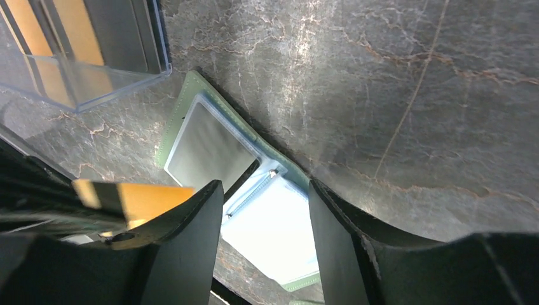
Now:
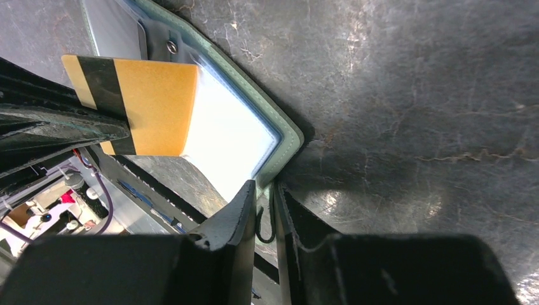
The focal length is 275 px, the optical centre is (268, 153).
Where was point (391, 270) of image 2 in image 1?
on the gripper
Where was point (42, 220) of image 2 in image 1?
out of view
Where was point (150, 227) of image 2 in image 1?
hidden
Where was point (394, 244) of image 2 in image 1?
on the gripper
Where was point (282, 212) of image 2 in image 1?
on the gripper
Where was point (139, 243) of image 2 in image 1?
on the gripper
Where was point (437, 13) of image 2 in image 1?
[439, 218]
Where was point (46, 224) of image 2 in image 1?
out of view
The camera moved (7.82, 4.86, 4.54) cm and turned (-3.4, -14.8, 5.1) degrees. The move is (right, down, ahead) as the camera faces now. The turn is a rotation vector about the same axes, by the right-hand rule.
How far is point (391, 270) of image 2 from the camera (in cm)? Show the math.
In image 1: it moves with the camera, so can't triangulate
Depth ≈ 3.1 cm
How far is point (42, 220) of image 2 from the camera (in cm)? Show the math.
In image 1: out of view, so can't triangulate
Depth ≈ 124.3 cm
